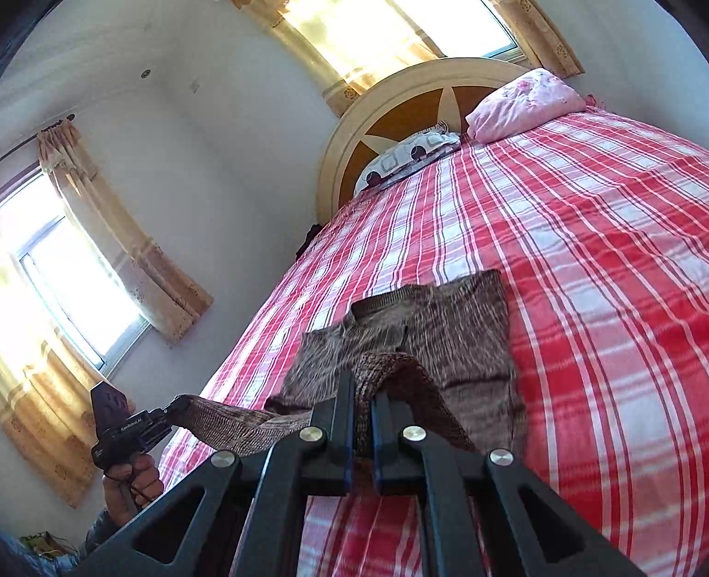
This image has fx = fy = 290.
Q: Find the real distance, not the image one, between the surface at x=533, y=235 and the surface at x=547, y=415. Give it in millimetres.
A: 316mm
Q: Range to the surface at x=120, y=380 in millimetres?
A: 1093mm
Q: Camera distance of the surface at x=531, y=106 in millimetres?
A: 829mm
